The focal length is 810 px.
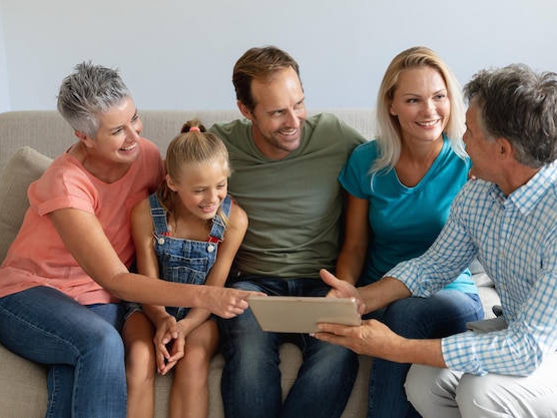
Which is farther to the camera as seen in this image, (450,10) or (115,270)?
(450,10)

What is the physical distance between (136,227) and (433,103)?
89 cm

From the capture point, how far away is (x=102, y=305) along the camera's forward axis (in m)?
2.26

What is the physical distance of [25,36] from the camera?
3.17 meters

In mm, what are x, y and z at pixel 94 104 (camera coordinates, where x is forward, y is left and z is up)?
(2137, 484, 275)

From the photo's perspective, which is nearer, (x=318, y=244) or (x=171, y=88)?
(x=318, y=244)

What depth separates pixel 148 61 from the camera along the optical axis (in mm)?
3151

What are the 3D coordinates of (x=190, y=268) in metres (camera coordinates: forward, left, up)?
(2.28, 0.25, -0.17)

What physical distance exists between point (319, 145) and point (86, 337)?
0.86 meters

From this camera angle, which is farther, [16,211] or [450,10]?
[450,10]

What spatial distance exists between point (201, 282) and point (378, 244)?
53cm

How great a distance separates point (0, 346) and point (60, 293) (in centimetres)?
21

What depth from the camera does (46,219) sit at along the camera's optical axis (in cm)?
228

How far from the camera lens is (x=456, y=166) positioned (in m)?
2.26

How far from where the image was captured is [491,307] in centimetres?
241

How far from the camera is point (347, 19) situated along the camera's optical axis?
10.0 feet

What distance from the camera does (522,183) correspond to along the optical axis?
1.85 m

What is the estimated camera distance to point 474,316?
84.7 inches

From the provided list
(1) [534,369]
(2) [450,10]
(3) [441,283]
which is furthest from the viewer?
(2) [450,10]

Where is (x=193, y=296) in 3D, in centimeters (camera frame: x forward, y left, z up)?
(208, 22, -22)

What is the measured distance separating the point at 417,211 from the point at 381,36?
104 cm

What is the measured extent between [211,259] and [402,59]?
0.77 meters

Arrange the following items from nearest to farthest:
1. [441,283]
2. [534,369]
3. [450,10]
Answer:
[534,369] < [441,283] < [450,10]
